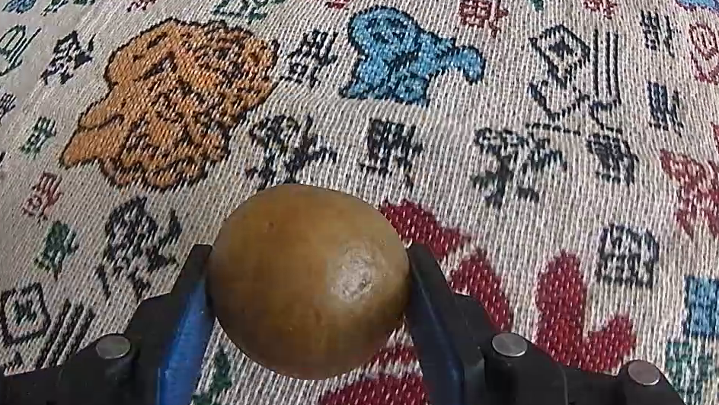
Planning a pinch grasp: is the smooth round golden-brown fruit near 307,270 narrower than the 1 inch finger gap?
No.
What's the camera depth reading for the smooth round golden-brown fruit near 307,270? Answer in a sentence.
The smooth round golden-brown fruit near 307,270 lies at roughly 3.7 inches from the camera.
